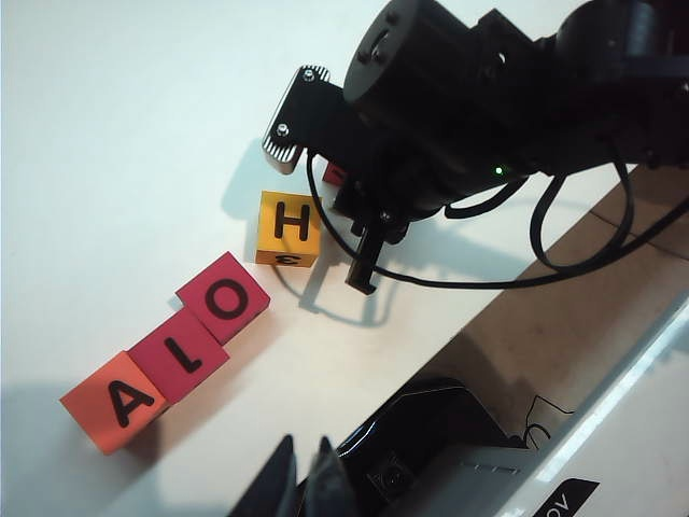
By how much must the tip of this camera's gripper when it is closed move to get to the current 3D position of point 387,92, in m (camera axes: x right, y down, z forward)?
(0.025, -0.119, 0.141)

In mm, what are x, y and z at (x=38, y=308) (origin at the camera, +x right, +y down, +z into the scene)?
(-252, 39, 393)

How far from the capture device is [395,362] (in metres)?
0.443

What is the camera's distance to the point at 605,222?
4.792 feet

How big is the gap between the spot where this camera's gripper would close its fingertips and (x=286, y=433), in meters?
0.337

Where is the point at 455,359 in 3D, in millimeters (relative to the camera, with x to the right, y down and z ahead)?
(266, 259, 1272)

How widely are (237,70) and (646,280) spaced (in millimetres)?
1393

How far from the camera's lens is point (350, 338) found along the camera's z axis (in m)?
0.440

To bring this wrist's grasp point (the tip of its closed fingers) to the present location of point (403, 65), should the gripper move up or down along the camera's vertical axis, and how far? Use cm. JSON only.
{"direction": "up", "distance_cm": 12.7}

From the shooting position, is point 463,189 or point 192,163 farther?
point 192,163

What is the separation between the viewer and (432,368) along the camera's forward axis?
1253 millimetres

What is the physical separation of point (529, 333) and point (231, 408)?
1.092 m

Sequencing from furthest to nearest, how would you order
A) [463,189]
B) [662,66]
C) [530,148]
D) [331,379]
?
[331,379] > [463,189] > [530,148] > [662,66]

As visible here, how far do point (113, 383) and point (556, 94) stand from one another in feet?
1.109

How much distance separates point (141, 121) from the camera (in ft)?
1.459

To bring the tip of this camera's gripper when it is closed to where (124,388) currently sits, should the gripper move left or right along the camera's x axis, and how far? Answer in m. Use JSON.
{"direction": "left", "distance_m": 0.156}

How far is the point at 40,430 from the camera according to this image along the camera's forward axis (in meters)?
0.374

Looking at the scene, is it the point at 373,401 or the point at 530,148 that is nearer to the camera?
the point at 530,148

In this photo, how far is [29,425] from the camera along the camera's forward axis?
373 millimetres

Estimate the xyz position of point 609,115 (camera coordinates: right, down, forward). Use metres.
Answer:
(0.114, -0.064, 0.219)

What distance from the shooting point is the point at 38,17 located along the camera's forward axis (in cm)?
44.6

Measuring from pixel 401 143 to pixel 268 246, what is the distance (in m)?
0.137

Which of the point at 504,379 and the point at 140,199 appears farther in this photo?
the point at 504,379

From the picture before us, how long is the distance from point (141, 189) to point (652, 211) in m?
1.483

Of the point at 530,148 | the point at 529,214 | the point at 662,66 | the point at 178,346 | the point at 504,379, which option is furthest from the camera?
the point at 504,379

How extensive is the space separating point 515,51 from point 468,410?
1.076 meters

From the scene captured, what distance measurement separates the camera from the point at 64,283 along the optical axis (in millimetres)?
401
